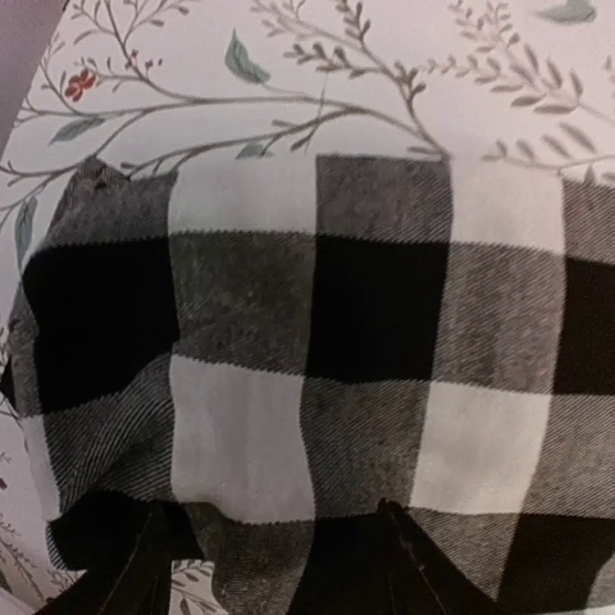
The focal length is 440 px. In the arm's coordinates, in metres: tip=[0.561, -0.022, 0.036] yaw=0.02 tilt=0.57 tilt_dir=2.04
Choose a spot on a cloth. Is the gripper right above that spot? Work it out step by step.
Cloth: pixel (279, 345)
Going straight down, the gripper lands at: (278, 514)
Error right in the image ≈ -0.002 m
Error up in the image ≈ 0.042 m
Image right, in the arm's axes = (cos(yaw), sin(yaw)) = (cos(0.02), sin(0.02)) = (1.000, 0.020)
Image up, in the arm's axes = (-sin(yaw), cos(yaw)) = (-0.020, 1.000)
Move = error right · image right + error up · image up = -0.002 · (1.000, 0.020) + 0.042 · (-0.020, 1.000) = (-0.003, 0.042) m
Target = tip + move = (0.561, -0.022) + (-0.003, 0.042) = (0.558, 0.020) m
Length of the move = √((-0.003)² + 0.042²) = 0.042 m
Lined up (within 0.02 m)? 0.042 ≥ 0.02, so no
